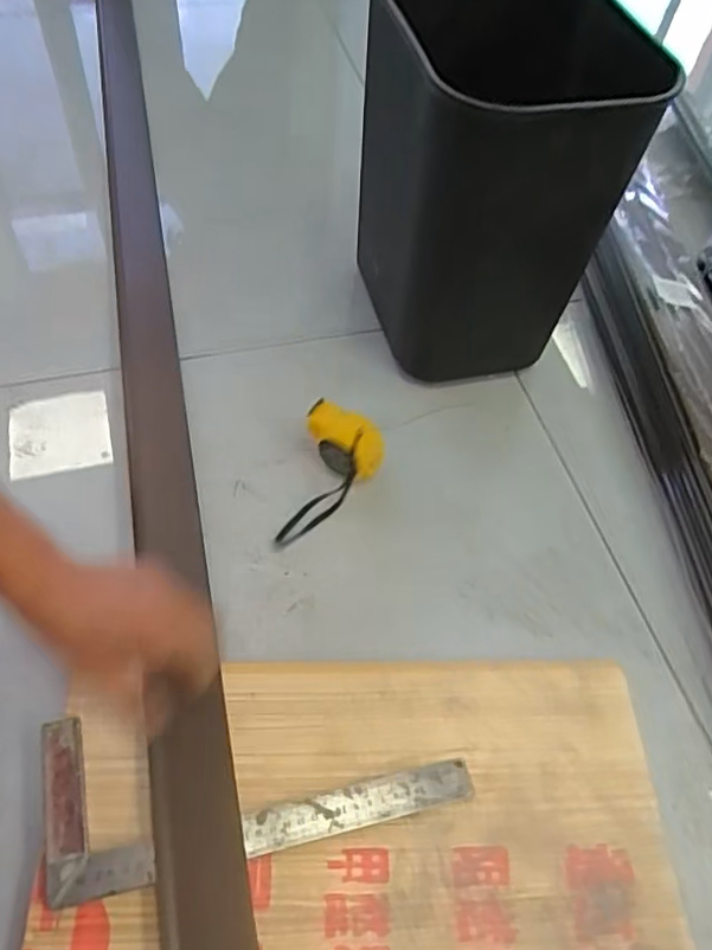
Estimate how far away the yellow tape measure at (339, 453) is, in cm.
65.5
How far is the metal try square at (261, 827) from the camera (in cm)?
52.5
